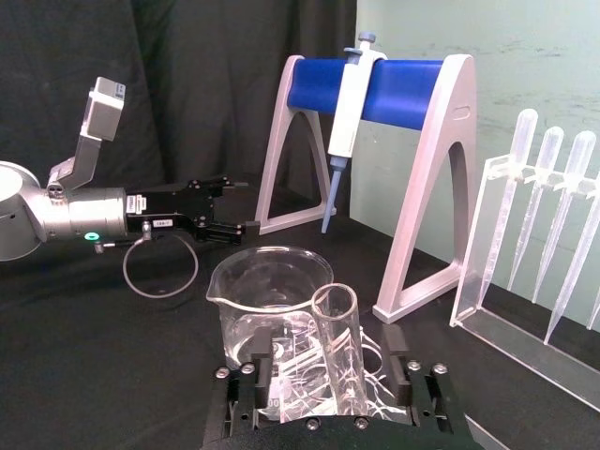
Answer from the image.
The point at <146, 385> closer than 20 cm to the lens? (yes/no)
no

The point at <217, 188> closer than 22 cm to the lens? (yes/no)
no

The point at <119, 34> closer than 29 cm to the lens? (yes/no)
no

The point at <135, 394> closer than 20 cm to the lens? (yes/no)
no

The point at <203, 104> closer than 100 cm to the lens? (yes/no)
yes

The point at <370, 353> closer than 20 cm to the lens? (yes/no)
no

